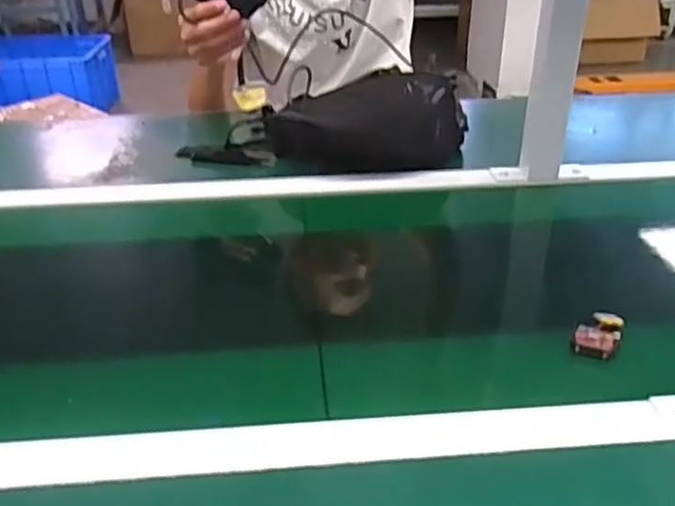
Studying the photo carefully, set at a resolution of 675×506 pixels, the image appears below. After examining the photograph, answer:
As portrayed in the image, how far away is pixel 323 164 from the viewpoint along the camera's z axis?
0.904 m

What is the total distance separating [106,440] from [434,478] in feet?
0.787

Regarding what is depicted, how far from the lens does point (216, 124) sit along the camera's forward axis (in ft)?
3.607

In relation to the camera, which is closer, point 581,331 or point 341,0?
point 581,331

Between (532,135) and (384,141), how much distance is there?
7.09 inches

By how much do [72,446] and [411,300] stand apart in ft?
2.463

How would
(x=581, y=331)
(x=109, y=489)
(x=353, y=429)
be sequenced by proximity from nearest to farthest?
(x=109, y=489) < (x=353, y=429) < (x=581, y=331)

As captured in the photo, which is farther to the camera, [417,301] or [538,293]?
[417,301]

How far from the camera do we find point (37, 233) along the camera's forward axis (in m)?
0.821

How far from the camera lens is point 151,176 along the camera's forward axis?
35.45 inches

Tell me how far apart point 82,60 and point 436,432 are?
8.415 ft

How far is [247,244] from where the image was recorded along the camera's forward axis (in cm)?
106.0

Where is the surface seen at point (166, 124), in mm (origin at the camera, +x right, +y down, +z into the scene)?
(-260, -196, 1053)

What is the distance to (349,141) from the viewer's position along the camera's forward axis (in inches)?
35.04

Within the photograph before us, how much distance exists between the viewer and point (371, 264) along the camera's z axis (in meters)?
1.316

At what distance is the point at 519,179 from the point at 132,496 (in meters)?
0.598

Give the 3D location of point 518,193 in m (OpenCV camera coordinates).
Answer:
(0.234, -0.078, 0.897)

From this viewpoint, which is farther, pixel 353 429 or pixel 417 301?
pixel 417 301

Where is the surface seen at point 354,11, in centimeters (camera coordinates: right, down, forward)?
(2.8, -40.4, 116.5)

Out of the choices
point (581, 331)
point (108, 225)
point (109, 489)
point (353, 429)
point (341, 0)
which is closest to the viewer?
point (109, 489)

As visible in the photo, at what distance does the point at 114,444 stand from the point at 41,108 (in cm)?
225.1

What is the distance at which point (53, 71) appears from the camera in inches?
105.06

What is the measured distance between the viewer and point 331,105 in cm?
92.4
